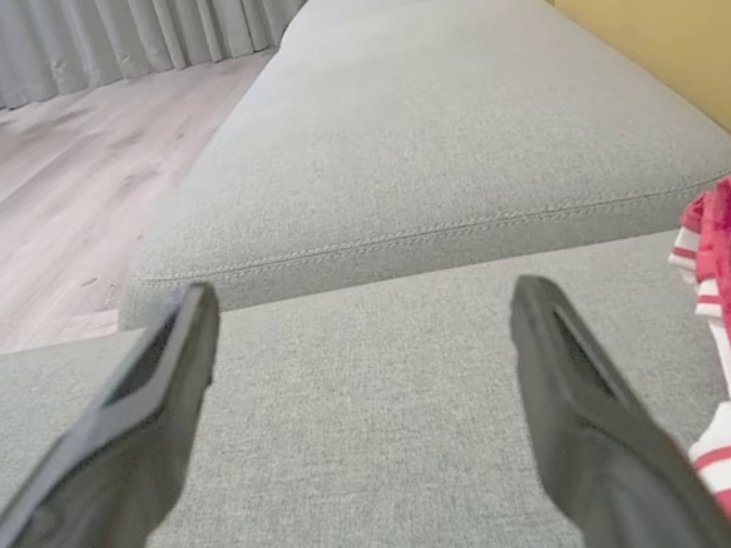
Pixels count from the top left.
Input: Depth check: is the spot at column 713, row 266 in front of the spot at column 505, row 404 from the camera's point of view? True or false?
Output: True
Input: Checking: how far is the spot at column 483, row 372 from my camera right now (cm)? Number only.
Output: 31.6
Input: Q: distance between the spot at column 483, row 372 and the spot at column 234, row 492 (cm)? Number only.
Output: 11.5
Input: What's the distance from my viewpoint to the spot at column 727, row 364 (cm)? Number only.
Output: 23.4
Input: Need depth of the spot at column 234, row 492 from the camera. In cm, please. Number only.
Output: 27.7
